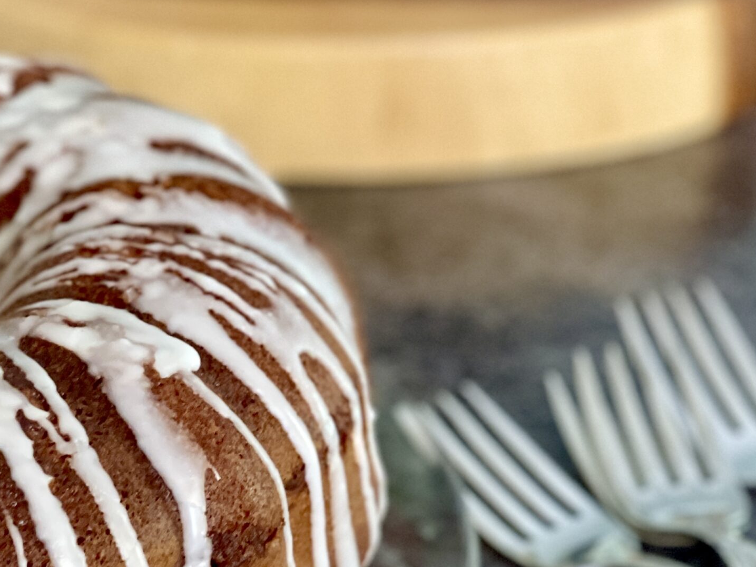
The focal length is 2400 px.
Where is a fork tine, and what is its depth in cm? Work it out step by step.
Pixel: (690, 392)
Endpoints: (654, 293), (721, 477)
Apparent size = sqrt((721 - 654)**2 + (477 - 293)**2) = 196 px
True size ~ 5.1 cm
Depth = focal length * true size / apparent size = 2400 * 5.1 / 196 = 62.4 cm
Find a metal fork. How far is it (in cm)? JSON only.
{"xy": [552, 507], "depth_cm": 59.0}
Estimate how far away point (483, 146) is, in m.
0.75
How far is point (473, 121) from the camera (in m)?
0.74
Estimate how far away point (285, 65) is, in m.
0.71
